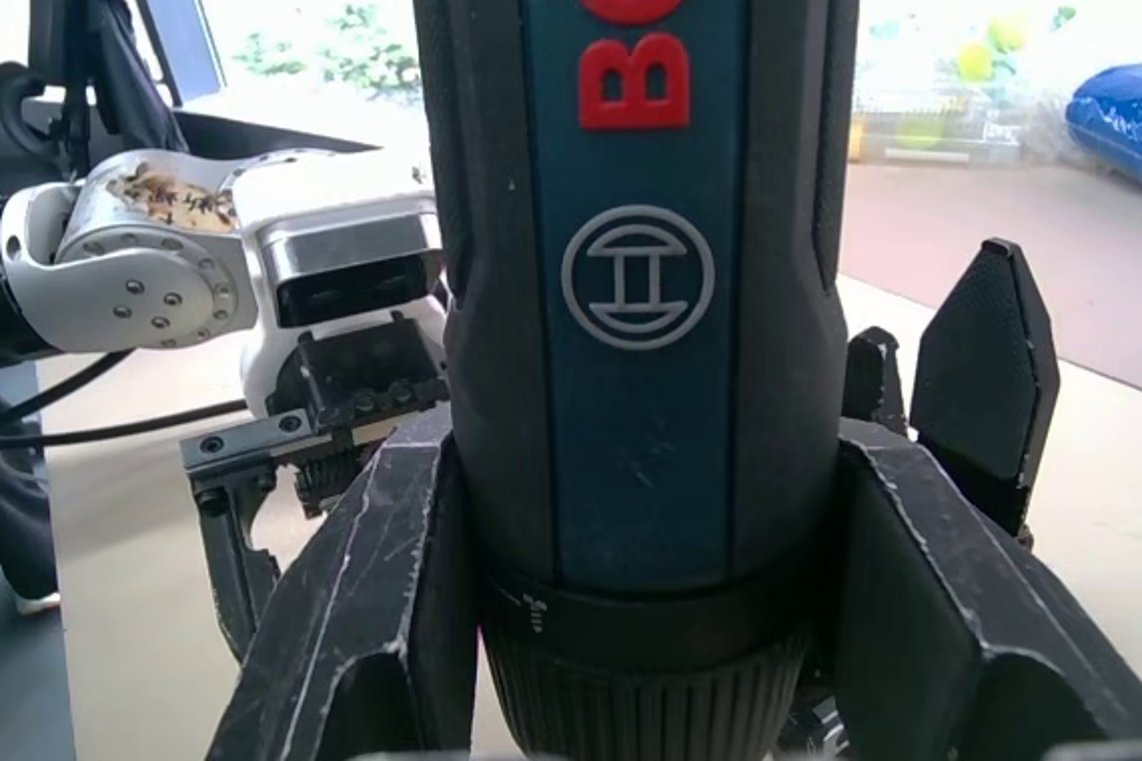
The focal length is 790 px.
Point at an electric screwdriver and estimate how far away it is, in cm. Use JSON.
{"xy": [640, 29], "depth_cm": 5.8}
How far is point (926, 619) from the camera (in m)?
0.062
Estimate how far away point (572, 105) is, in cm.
6.0
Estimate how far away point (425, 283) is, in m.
0.197
